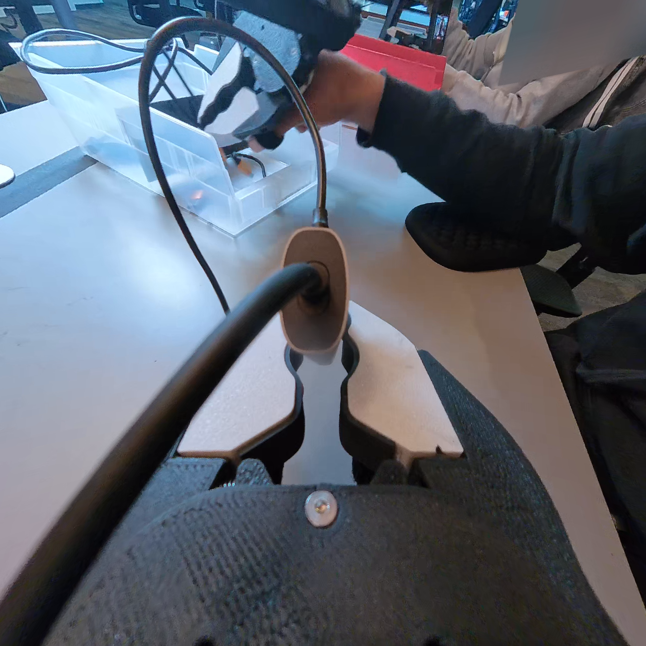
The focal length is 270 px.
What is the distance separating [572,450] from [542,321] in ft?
1.378

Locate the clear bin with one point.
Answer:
(105,105)

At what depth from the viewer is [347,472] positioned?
6.98 inches

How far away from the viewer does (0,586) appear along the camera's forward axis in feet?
0.417

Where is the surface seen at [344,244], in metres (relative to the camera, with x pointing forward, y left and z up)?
(0.325, -0.025, 0.094)

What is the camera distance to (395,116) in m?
0.290

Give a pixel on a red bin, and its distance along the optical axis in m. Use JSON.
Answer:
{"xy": [395, 59], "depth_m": 0.536}

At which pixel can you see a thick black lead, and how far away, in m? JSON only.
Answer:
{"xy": [175, 402], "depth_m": 0.045}

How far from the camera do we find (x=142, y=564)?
4.3 centimetres

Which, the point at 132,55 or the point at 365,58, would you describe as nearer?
the point at 132,55

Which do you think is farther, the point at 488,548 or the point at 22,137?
the point at 22,137

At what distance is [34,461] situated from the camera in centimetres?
15.7

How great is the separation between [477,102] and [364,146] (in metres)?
0.647

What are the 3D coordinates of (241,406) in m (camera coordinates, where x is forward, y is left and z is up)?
(0.074, 0.022, -0.023)

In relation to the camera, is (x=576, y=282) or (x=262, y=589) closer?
(x=262, y=589)

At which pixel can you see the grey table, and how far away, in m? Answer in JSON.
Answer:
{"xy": [87, 314], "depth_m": 0.220}

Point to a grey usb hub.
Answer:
(314,293)

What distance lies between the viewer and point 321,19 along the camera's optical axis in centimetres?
20.2

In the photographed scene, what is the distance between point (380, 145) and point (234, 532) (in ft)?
1.223

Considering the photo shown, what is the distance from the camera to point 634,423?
0.203 meters

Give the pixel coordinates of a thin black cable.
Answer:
(153, 146)

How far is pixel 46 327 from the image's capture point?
208 millimetres

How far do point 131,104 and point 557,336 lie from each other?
470 mm
